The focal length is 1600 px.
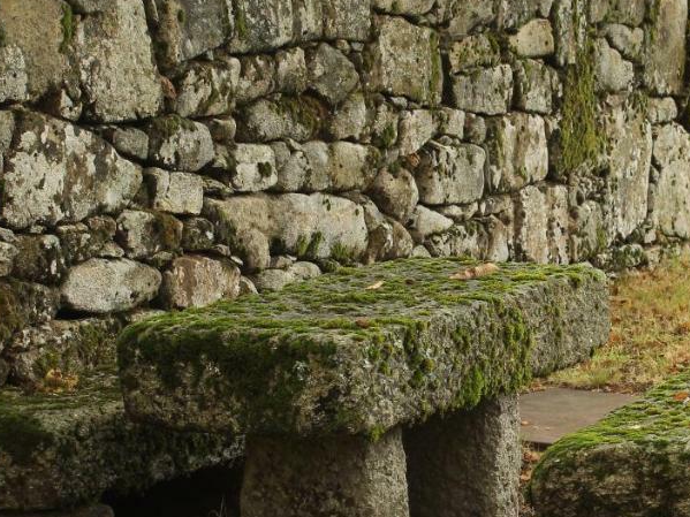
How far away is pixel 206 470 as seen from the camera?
5.17 m

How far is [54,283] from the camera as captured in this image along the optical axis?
5.07 m

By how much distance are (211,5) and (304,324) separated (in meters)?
1.93

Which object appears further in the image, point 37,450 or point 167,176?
point 167,176

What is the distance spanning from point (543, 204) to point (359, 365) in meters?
4.20

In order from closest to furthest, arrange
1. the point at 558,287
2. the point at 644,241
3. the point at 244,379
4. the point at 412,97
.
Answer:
1. the point at 244,379
2. the point at 558,287
3. the point at 412,97
4. the point at 644,241

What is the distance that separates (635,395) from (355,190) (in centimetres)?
143

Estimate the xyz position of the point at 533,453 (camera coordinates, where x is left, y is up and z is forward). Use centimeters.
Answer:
(-69, -71, 580)

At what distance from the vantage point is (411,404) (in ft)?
13.0

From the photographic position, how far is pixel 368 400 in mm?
3811

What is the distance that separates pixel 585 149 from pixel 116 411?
14.0 feet

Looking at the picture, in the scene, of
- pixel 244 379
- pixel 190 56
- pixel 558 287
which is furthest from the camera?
pixel 190 56

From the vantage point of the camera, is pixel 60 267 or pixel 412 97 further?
pixel 412 97

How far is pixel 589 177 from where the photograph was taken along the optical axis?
8.27 m

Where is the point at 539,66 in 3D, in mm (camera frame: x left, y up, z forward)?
(-952, 943, 7796)

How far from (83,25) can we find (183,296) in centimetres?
100

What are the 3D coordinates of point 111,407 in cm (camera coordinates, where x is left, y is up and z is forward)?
(65, -42, 455)

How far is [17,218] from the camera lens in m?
4.93

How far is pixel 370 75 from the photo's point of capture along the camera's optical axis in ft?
21.4

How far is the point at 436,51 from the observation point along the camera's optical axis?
6989 mm

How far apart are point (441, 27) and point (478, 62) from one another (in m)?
0.35

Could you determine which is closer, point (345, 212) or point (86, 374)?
point (86, 374)

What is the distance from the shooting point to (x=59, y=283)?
509 cm
